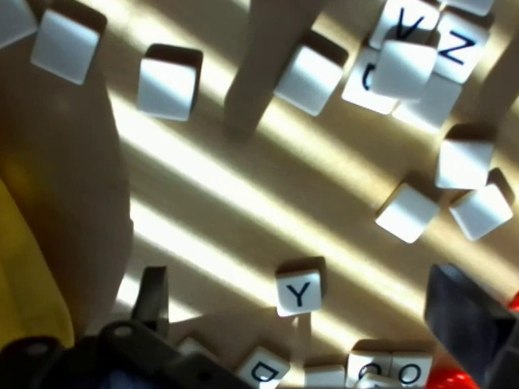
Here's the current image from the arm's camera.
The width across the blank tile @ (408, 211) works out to 20 millimeters.
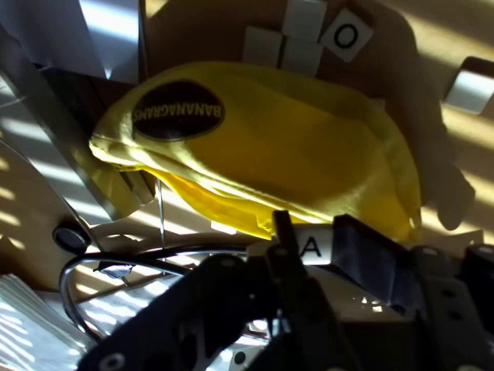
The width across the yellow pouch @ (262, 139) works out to 98 millimeters.
